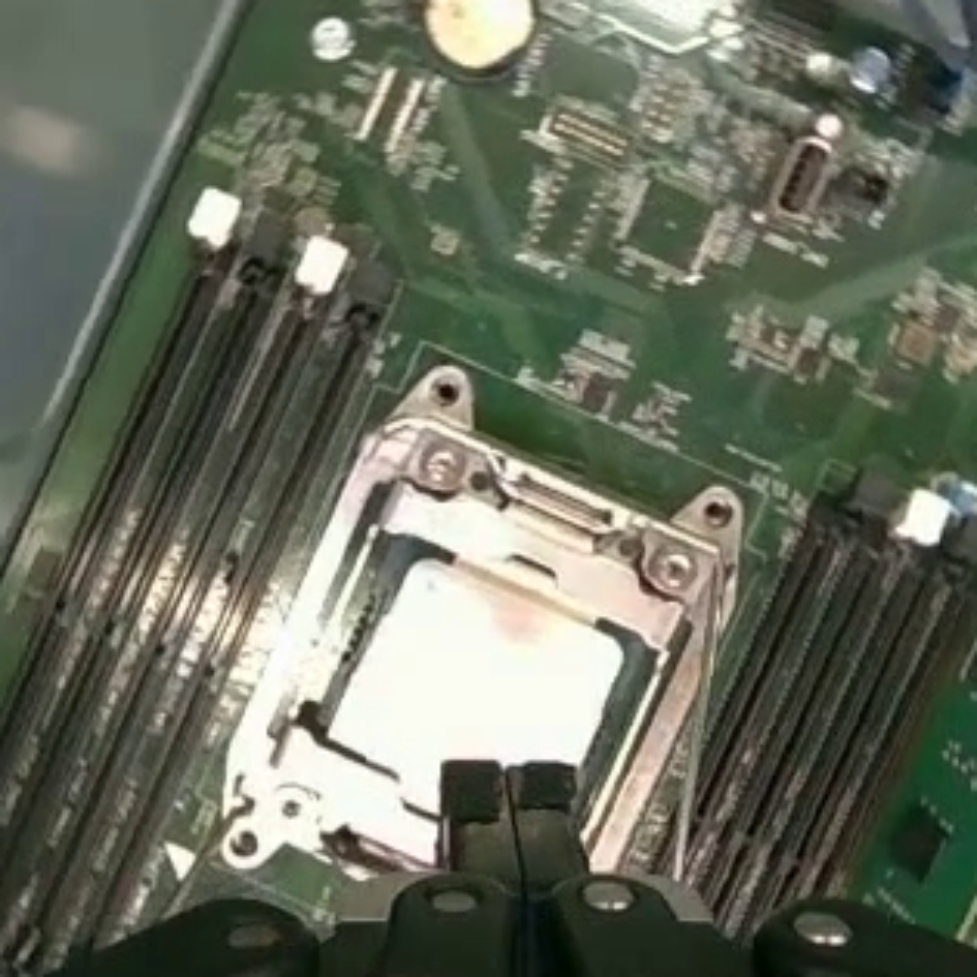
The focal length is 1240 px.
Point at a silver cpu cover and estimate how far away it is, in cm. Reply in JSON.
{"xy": [491, 609], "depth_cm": 22.3}
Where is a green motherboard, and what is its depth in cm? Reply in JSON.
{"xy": [721, 243], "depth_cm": 23.1}
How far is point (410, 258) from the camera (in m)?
0.231
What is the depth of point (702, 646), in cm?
22.9
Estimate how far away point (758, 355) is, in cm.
23.1
